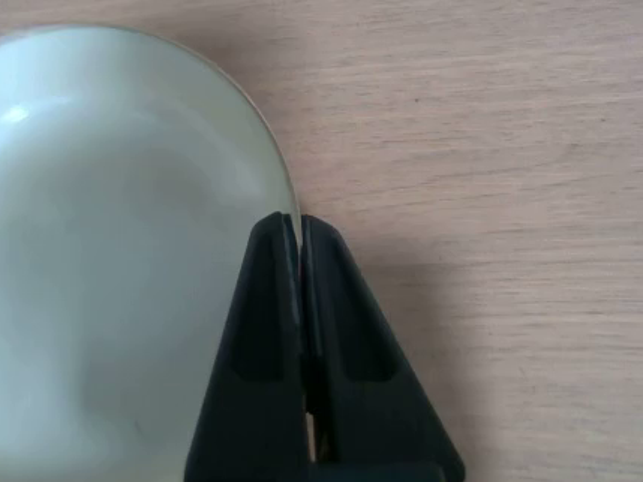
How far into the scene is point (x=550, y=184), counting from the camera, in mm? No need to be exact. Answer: 138 mm
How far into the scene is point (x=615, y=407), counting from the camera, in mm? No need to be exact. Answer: 122 mm
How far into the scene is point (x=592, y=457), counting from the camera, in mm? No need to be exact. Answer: 119 mm
